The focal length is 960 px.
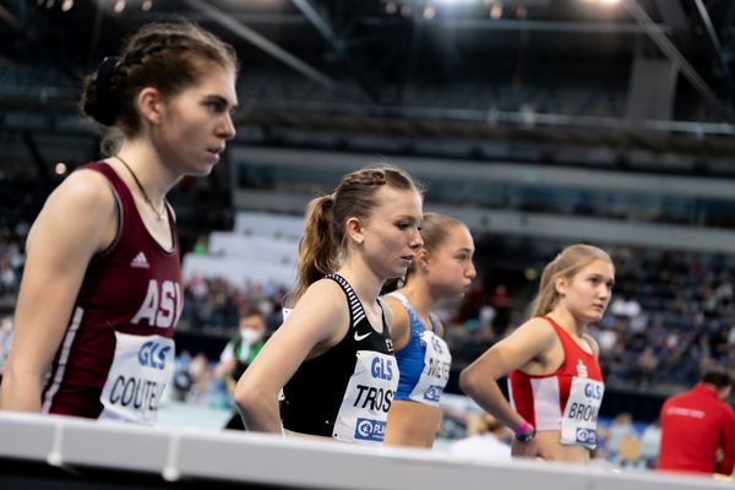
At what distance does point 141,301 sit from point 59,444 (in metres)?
0.94

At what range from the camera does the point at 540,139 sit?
21766 millimetres

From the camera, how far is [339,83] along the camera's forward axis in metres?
26.7

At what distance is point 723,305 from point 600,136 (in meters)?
4.57

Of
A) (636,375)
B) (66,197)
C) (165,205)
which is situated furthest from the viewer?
(636,375)

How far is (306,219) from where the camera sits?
311 centimetres

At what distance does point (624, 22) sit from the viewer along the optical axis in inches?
820

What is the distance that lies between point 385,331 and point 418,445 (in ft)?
3.28

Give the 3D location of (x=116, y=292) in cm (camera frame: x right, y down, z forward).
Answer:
(-50, 9, 193)

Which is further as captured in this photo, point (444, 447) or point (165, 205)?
point (444, 447)

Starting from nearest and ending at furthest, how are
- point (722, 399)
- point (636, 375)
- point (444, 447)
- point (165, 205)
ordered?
point (165, 205)
point (722, 399)
point (444, 447)
point (636, 375)

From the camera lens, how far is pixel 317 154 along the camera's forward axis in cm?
2642

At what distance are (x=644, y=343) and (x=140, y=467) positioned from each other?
1929 cm

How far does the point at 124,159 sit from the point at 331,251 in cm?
115

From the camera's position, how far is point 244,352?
20.4 feet

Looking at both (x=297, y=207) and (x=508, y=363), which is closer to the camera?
(x=508, y=363)

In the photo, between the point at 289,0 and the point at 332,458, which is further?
the point at 289,0

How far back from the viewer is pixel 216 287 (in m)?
21.6

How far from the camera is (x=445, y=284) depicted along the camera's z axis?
13.2ft

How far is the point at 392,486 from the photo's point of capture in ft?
3.27

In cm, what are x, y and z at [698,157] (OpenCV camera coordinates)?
(742, -196, 2158)

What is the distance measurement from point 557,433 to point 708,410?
2.52m

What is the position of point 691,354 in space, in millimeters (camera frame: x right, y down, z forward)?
(6125, 2073, 18219)
